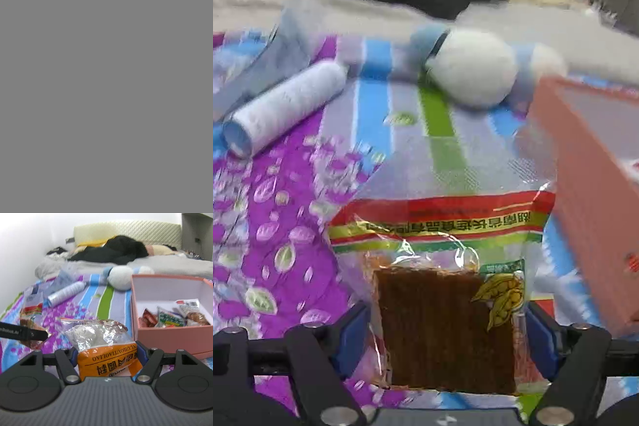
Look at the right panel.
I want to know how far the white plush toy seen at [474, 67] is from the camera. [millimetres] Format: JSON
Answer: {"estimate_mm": 508}
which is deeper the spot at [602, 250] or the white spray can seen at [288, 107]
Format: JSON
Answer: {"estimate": "white spray can seen at [288, 107]"}
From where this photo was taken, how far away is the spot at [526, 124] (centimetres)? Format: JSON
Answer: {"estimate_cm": 47.4}
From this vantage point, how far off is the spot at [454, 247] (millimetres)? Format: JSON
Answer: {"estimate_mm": 135}
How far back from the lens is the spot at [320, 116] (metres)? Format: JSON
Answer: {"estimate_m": 0.475}
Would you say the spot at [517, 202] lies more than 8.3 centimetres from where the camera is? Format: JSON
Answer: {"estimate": true}
